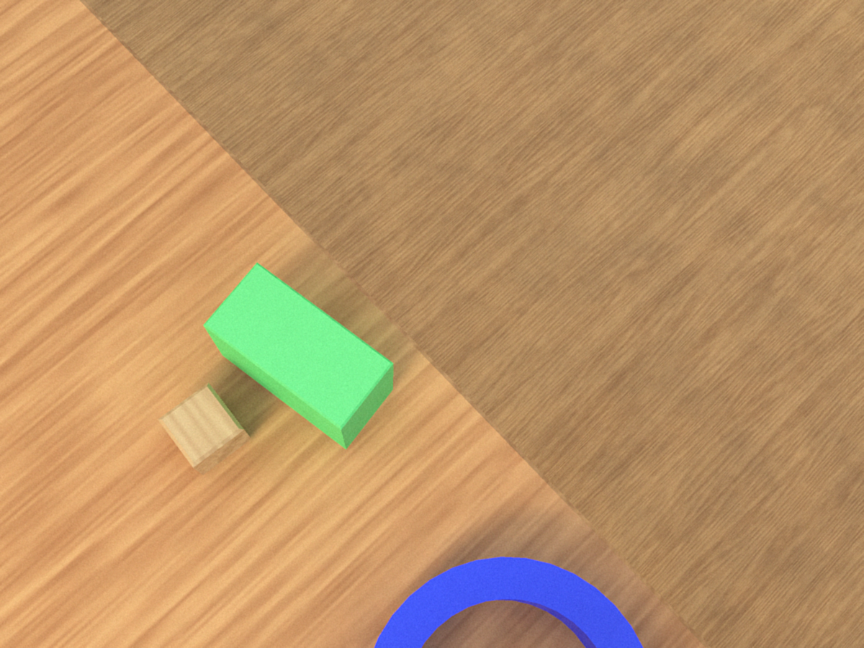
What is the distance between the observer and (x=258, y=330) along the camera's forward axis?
364mm

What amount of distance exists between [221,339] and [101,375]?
70 millimetres

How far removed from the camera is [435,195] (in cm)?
111.3

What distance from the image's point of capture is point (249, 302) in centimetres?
36.7

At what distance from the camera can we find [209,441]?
0.375 metres

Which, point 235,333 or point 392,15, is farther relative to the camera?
point 392,15

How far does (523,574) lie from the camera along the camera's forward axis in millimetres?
365

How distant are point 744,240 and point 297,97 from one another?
0.528 metres

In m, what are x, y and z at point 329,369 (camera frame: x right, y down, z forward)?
(-0.037, 0.016, 0.361)

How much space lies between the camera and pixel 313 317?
1.203 feet

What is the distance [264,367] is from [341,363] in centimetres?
2.8

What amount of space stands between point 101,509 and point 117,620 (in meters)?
0.043

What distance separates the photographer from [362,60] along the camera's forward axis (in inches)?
45.51

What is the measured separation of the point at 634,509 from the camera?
40.32 inches

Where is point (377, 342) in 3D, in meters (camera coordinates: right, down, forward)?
(-0.022, 0.008, 0.412)

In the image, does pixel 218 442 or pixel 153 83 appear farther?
pixel 153 83

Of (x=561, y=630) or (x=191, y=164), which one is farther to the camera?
(x=191, y=164)
